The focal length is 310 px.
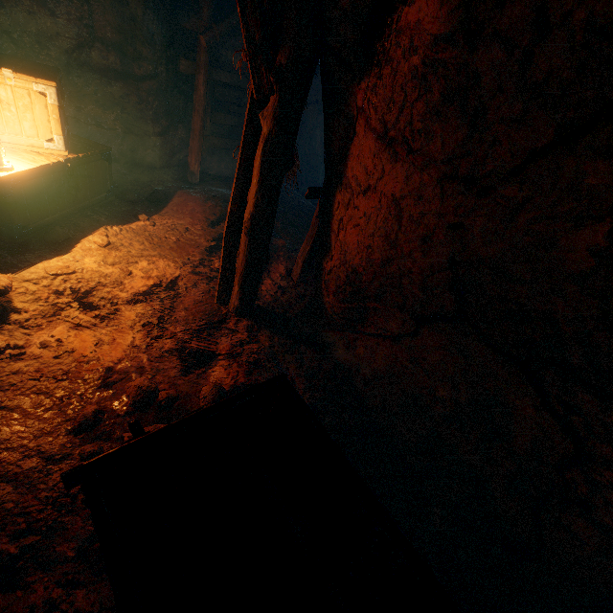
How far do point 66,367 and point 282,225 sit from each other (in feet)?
16.6

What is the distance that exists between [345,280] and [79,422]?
9.07ft

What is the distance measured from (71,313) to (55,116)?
8.94 feet

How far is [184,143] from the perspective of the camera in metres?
7.67

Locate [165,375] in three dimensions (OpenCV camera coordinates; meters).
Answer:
(-1.50, 0.74, 3.26)

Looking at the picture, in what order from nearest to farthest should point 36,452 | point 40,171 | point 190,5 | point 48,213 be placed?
point 36,452, point 40,171, point 48,213, point 190,5

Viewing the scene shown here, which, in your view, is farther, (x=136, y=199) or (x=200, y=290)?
(x=136, y=199)

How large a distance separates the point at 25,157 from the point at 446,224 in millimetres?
5204

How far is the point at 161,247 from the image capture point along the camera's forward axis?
5.16 metres

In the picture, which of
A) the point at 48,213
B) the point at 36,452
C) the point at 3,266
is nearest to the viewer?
the point at 36,452

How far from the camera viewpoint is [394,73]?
2264 mm

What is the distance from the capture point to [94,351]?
3.34 m

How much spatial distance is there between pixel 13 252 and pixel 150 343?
2162 millimetres

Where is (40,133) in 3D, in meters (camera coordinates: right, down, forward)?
(-3.59, -2.34, 4.14)

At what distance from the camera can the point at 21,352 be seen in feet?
10.1

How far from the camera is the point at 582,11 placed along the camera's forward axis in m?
1.60

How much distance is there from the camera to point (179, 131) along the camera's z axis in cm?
738

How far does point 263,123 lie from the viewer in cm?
293

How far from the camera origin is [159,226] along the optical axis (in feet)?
18.6

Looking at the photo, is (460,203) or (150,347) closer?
(460,203)

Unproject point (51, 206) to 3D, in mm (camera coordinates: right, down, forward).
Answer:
(-3650, -1431, 4383)

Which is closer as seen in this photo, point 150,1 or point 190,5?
point 150,1

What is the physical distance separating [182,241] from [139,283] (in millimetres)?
1510
